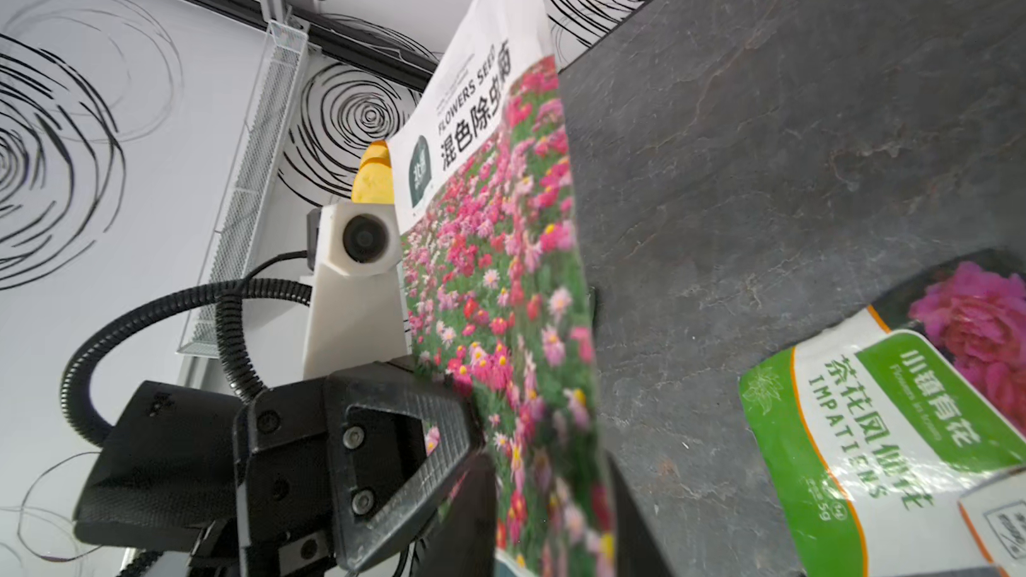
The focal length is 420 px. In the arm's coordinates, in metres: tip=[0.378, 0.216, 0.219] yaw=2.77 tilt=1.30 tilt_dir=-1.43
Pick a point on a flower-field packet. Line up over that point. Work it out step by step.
Flower-field packet: at (482, 176)
Going straight down, the gripper lands at: (550, 470)
Offset right in the picture ≈ -0.005 m
Offset up in the picture ≈ 0.072 m
Picture right, in the arm's axes = (cos(yaw), sin(yaw)) = (cos(2.77), sin(2.77)) = (-0.932, 0.363)
Picture up, in the arm's axes = (-sin(yaw), cos(yaw)) = (-0.363, -0.932)
Move = offset right × picture right + offset up × picture up = -0.005 × (-0.932, 0.363) + 0.072 × (-0.363, -0.932) = (-0.021, -0.069) m
New position = tip + move = (0.378, 0.216) + (-0.021, -0.069) = (0.357, 0.147) m
Length of the move = √((-0.021)² + (-0.069)²) = 0.072 m
Lined up to begin with (within 0.02 m)? 0.072 ≥ 0.02, so no
